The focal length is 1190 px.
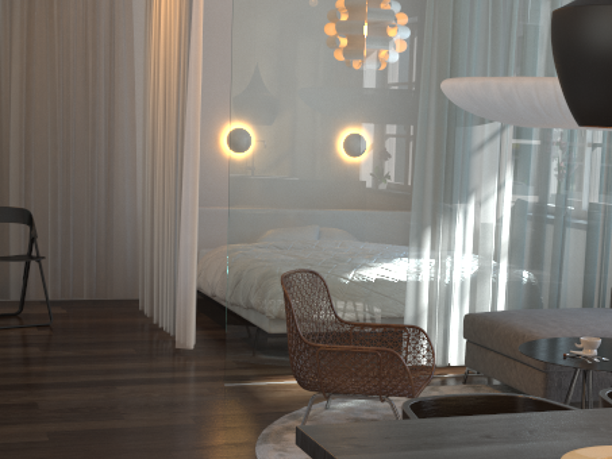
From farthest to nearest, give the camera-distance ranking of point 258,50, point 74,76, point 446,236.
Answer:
point 74,76, point 446,236, point 258,50

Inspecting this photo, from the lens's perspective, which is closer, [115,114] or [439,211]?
[439,211]

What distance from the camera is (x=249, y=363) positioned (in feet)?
21.4

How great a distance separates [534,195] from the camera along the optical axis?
6939mm

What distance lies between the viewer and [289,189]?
256 inches

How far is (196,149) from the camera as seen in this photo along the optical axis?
23.5 feet

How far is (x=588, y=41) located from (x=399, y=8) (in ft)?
14.4

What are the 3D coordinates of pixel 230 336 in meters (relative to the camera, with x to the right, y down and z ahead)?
(-0.40, 0.58, 6.47)

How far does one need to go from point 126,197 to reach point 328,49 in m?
3.15

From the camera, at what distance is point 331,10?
21.2 feet

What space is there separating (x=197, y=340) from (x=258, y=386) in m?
1.44

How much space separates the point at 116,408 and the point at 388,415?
132 centimetres

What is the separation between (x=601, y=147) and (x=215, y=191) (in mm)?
3673

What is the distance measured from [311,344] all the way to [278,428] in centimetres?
48

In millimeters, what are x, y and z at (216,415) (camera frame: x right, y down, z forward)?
(-429, 899, 5798)

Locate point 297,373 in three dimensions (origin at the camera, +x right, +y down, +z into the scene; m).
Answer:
(-0.04, 0.68, 5.66)

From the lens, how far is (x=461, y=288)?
685 cm

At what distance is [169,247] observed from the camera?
7.76 m

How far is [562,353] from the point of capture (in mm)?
5080

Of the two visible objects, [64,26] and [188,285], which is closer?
[188,285]

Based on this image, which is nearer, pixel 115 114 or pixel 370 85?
pixel 370 85

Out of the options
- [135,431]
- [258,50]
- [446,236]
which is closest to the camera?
[135,431]

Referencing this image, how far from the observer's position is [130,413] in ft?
19.0
